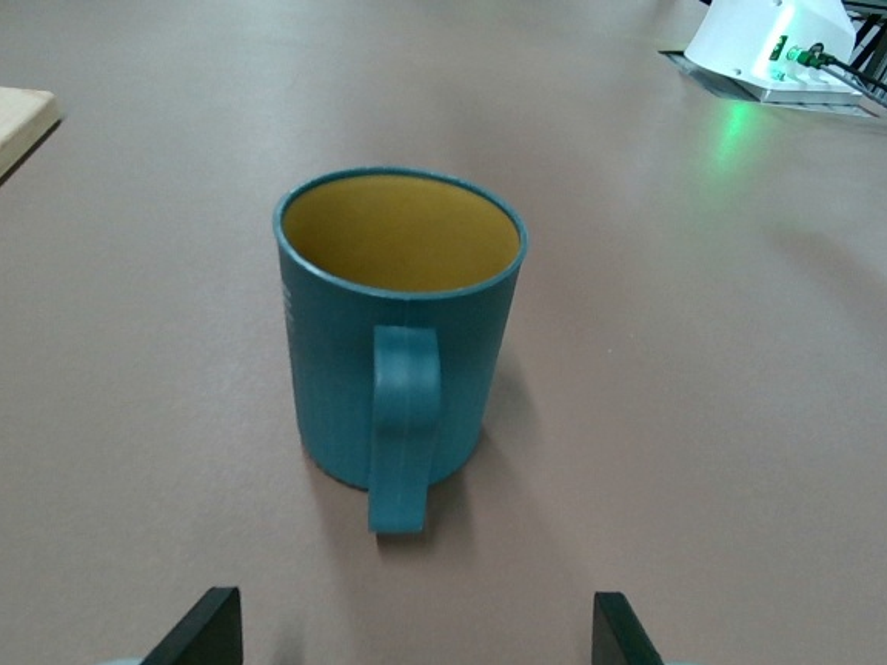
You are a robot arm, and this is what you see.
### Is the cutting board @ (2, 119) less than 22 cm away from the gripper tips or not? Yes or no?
no

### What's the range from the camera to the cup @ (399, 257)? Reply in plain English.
Depth: 22.8 cm.

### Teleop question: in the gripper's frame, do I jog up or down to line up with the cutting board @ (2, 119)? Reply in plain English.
Move up.

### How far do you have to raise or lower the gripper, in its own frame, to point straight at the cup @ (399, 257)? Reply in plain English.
Around 10.1 cm up, I think.

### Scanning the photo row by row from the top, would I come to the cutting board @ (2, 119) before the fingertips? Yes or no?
Yes.

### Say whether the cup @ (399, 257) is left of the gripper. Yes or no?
yes

